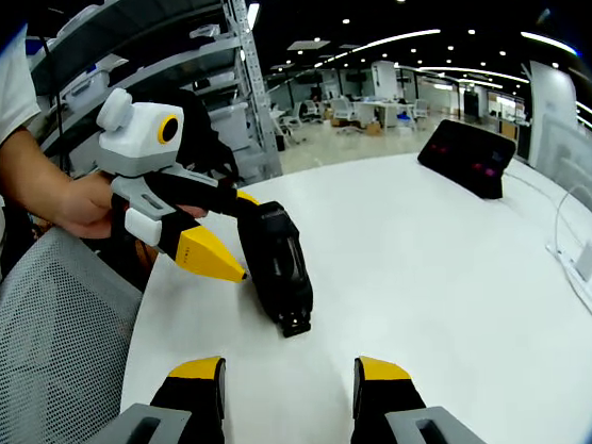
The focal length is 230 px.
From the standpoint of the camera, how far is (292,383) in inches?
5.37

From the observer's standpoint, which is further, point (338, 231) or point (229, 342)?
point (338, 231)

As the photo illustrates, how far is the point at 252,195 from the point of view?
0.469 metres

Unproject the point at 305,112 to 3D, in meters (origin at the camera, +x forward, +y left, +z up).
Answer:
(5.059, -0.231, 2.700)

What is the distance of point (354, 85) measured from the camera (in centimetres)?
507.1

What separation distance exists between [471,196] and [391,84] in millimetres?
5717

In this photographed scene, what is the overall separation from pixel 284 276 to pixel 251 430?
12.6cm

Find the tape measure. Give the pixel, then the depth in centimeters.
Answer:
(282, 258), 18.1 centimeters

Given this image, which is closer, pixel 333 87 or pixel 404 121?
pixel 404 121

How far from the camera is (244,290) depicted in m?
0.235

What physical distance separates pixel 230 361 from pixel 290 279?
90mm

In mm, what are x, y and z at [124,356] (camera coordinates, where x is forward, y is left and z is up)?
(177, 211, -156)

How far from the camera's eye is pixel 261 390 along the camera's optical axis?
0.439ft

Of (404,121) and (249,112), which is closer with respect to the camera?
(249,112)

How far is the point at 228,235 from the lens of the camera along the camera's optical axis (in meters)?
0.345

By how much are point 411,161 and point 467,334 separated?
1.549 ft

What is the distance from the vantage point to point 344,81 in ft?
16.494

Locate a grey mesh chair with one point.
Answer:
(42, 349)

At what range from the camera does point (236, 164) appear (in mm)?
1071
